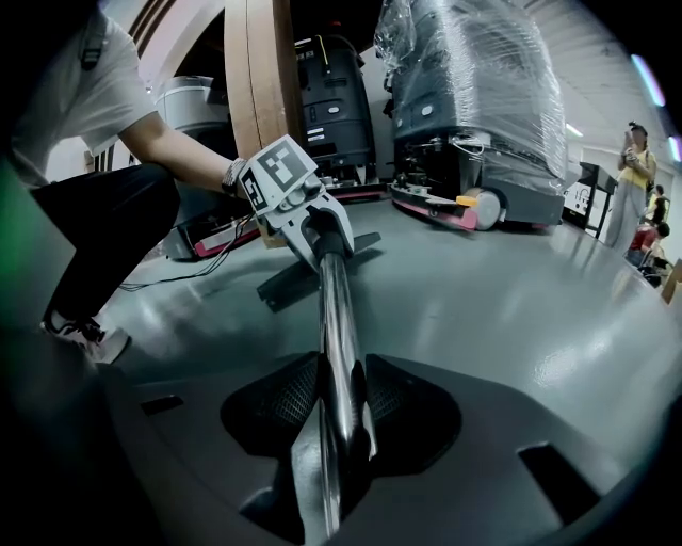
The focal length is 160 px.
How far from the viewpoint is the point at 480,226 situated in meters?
0.43

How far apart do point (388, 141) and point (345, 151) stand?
0.75 m

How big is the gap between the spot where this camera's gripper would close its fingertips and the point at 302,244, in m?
0.16

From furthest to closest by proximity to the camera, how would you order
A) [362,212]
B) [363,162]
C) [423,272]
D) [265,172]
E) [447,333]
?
[363,162]
[362,212]
[423,272]
[447,333]
[265,172]

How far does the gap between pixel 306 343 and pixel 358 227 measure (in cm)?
43.6

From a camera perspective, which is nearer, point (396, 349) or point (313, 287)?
point (396, 349)

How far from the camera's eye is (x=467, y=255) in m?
0.33

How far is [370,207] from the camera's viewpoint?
2.589 feet

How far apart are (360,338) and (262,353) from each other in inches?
5.11

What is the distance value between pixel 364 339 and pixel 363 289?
9.8cm

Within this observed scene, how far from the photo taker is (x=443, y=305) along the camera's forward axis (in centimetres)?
21.9

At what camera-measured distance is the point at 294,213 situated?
216 millimetres

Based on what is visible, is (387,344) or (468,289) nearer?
(387,344)

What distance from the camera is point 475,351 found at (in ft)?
0.49

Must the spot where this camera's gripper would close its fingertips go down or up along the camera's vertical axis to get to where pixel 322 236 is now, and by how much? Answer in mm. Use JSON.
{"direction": "up", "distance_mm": 117}

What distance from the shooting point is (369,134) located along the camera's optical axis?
2.420ft

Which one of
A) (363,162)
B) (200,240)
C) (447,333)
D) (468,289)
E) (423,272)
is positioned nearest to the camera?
(447,333)

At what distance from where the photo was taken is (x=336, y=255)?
19.4 centimetres

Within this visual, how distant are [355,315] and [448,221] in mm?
414

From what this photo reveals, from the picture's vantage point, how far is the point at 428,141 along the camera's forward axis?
0.45 meters

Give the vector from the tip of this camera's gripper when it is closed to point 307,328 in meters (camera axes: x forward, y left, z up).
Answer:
(0.109, 0.043, -0.022)

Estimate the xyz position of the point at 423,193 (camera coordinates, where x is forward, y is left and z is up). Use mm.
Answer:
(497, -283, 287)

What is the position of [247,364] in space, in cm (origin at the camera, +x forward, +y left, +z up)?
(17.3, 12.2, -11.4)

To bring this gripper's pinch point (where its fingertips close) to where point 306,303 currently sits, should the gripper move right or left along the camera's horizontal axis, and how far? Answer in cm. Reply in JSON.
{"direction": "left", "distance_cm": 5.3}

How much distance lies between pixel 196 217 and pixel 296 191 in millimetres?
470

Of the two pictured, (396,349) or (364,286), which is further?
(364,286)

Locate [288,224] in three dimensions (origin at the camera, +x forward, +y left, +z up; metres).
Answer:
(0.214, 0.077, 0.071)
